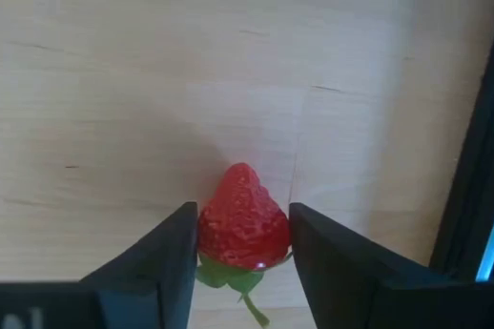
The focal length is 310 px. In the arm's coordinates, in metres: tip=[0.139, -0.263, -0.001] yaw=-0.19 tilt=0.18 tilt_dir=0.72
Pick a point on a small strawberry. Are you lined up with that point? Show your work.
Small strawberry: pixel (242, 225)
Where the gripper would land: (245, 225)
Gap right in the picture: about -0.003 m
Gap up in the picture: about 0.005 m
Picture right, in the arm's axes = (cos(yaw), sin(yaw)) = (cos(-0.19), sin(-0.19)) = (0.982, -0.189)
Picture up, in the arm's axes = (-sin(yaw), cos(yaw)) = (0.189, 0.982)
Move = gap right * picture right + gap up * picture up = -0.003 * (0.982, -0.189) + 0.005 * (0.189, 0.982) = (-0.002, 0.005) m
Target = tip + move = (0.139, -0.263) + (-0.002, 0.005) = (0.137, -0.258) m
Distance to move = sqrt((-0.002)^2 + 0.005^2) = 0.005 m
Lined up (within 0.02 m)? 0.005 < 0.02, so yes
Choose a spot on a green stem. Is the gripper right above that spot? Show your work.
Green stem: pixel (261, 318)
Where the gripper would land: (245, 225)
Gap right in the picture: about 0.011 m
Gap up in the picture: about -0.048 m
Picture right, in the arm's axes = (cos(yaw), sin(yaw)) = (cos(-0.19), sin(-0.19)) = (0.982, -0.189)
Picture up, in the arm's axes = (-sin(yaw), cos(yaw)) = (0.189, 0.982)
Move = gap right * picture right + gap up * picture up = 0.011 * (0.982, -0.189) + (-0.048) * (0.189, 0.982) = (0.002, -0.049) m
Target = tip + move = (0.139, -0.263) + (0.002, -0.049) = (0.141, -0.312) m
Distance to move = sqrt(0.002^2 + (-0.049)^2) = 0.049 m
Lined up (within 0.02 m)? 0.049 >= 0.02, so no
